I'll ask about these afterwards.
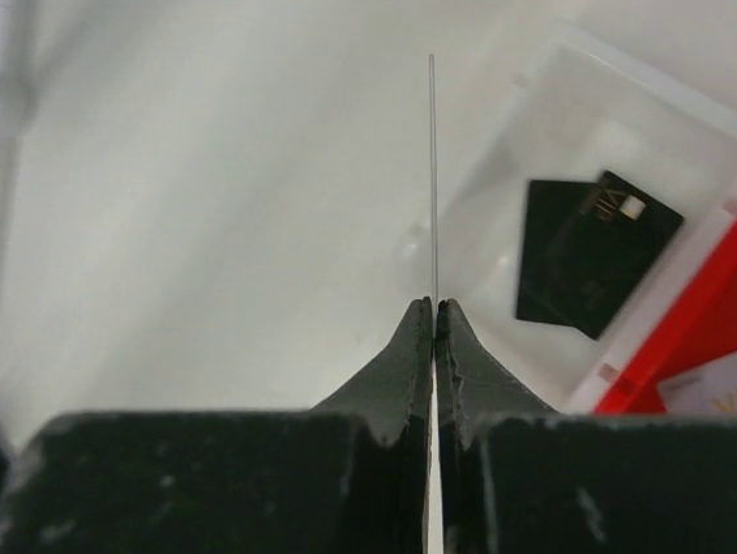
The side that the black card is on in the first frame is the right.
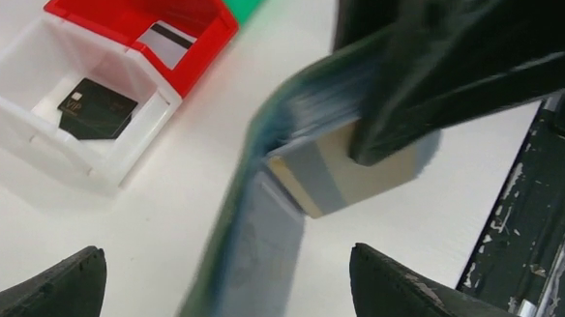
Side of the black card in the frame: left.
